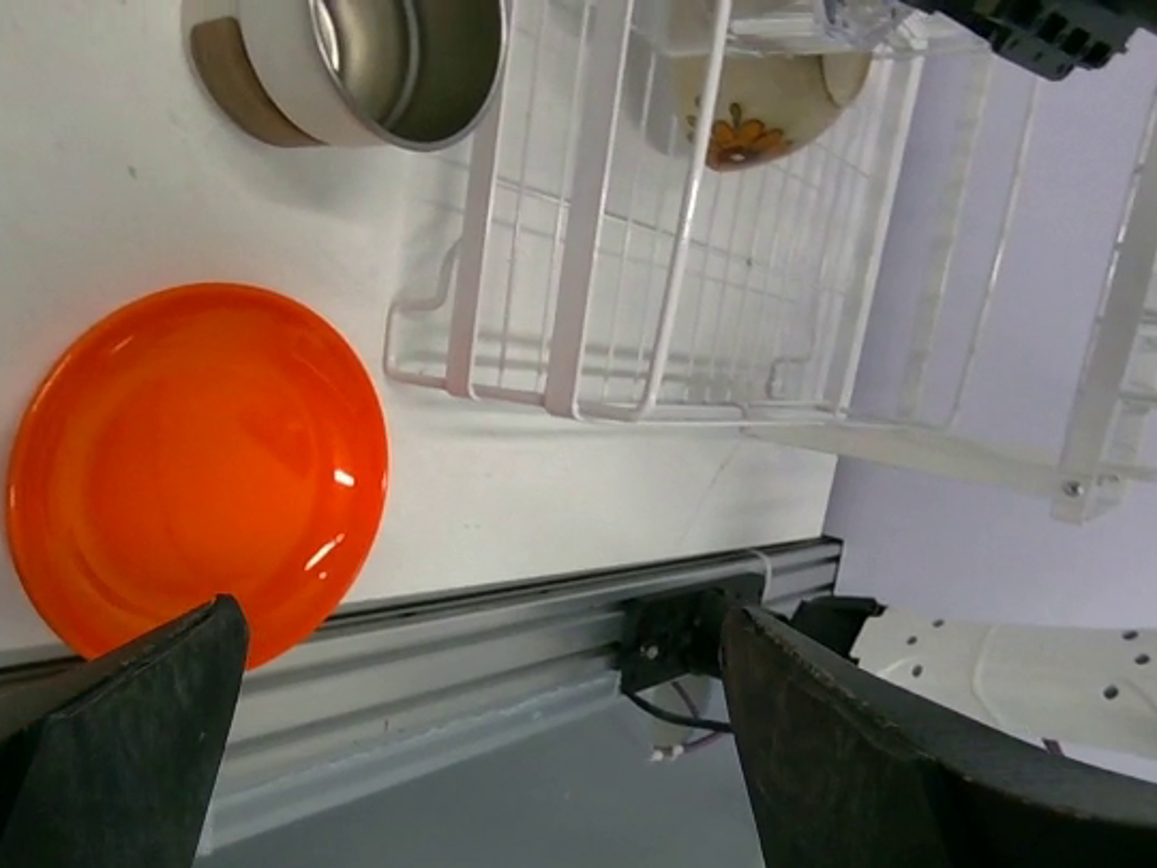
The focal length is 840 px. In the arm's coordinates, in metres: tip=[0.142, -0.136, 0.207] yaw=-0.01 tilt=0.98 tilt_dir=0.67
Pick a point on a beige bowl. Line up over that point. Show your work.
Beige bowl: at (776, 101)
Going straight down, the gripper lands at: (60, 446)
Offset right in the image ≈ 0.311 m
Offset up in the image ≈ 0.125 m
Image right, in the arm's axes = (cos(yaw), sin(yaw)) = (cos(-0.01), sin(-0.01)) = (1.000, -0.010)
Image up, in the arm's axes = (-sin(yaw), cos(yaw)) = (0.010, 1.000)
Move = offset right * image right + offset up * image up = 0.311 * (1.000, -0.010) + 0.125 * (0.010, 1.000) = (0.312, 0.122) m
Target = tip + move = (0.142, -0.136) + (0.312, 0.122) = (0.454, -0.014) m
Length of the move = sqrt(0.312^2 + 0.122^2) = 0.335 m
Already lined up (within 0.02 m)? 0.335 >= 0.02, so no
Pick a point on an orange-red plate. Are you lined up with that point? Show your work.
Orange-red plate: at (200, 455)
Going straight down, the gripper lands at: (60, 446)
Offset right in the image ≈ 0.051 m
Offset up in the image ≈ -0.014 m
Image right, in the arm's axes = (cos(yaw), sin(yaw)) = (cos(-0.01), sin(-0.01)) = (1.000, -0.010)
Image up, in the arm's axes = (-sin(yaw), cos(yaw)) = (0.010, 1.000)
Move = offset right * image right + offset up * image up = 0.051 * (1.000, -0.010) + (-0.014) * (0.010, 1.000) = (0.051, -0.015) m
Target = tip + move = (0.142, -0.136) + (0.051, -0.015) = (0.193, -0.151) m
Length of the move = sqrt(0.051^2 + (-0.015)^2) = 0.053 m
Lined up (within 0.02 m)? 0.053 >= 0.02, so no
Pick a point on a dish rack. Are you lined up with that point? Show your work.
Dish rack: at (618, 283)
Going straight down, the gripper lands at: (60, 446)
Offset right in the image ≈ 0.316 m
Offset up in the image ≈ 0.037 m
Image right, in the arm's axes = (cos(yaw), sin(yaw)) = (cos(-0.01), sin(-0.01)) = (1.000, -0.010)
Image up, in the arm's axes = (-sin(yaw), cos(yaw)) = (0.010, 1.000)
Move = offset right * image right + offset up * image up = 0.316 * (1.000, -0.010) + 0.037 * (0.010, 1.000) = (0.316, 0.034) m
Target = tip + move = (0.142, -0.136) + (0.316, 0.034) = (0.458, -0.102) m
Length of the move = sqrt(0.316^2 + 0.034^2) = 0.318 m
Lined up (within 0.02 m)? 0.318 >= 0.02, so no
